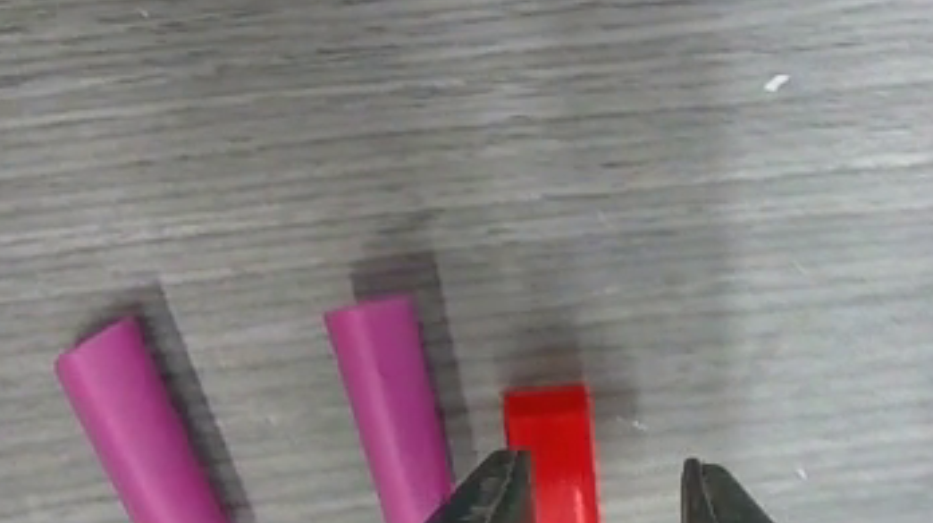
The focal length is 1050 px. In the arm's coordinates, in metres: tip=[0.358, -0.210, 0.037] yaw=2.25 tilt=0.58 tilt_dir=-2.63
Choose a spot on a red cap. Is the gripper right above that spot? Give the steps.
Red cap: at (548, 422)
Spot straight below the gripper: (595, 455)
Error right in the image ≈ -0.007 m
Error up in the image ≈ 0.006 m
Image right, in the arm's axes = (cos(yaw), sin(yaw)) = (cos(2.25), sin(2.25)) = (-0.628, 0.778)
Image up, in the arm's axes = (-sin(yaw), cos(yaw)) = (-0.778, -0.628)
Move = error right × image right + error up × image up = -0.007 × (-0.628, 0.778) + 0.006 × (-0.778, -0.628) = (0.000, -0.009) m
Target = tip + move = (0.358, -0.210) + (0.000, -0.009) = (0.358, -0.219) m
Distance to move = √(0.000² + (-0.009)²) = 0.009 m
Lined up (within 0.02 m)? 0.009 < 0.02, so yes
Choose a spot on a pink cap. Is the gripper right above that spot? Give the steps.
Pink cap: at (113, 387)
Spot straight below the gripper: (595, 455)
Error right in the image ≈ -0.068 m
Error up in the image ≈ 0.011 m
Image right, in the arm's axes = (cos(yaw), sin(yaw)) = (cos(2.25), sin(2.25)) = (-0.628, 0.778)
Image up, in the arm's axes = (-sin(yaw), cos(yaw)) = (-0.778, -0.628)
Move = error right × image right + error up × image up = -0.068 × (-0.628, 0.778) + 0.011 × (-0.778, -0.628) = (0.034, -0.060) m
Target = tip + move = (0.358, -0.210) + (0.034, -0.060) = (0.392, -0.270) m
Distance to move = √(0.034² + (-0.060)²) = 0.069 m
Lined up (within 0.02 m)? 0.069 ≥ 0.02, so no
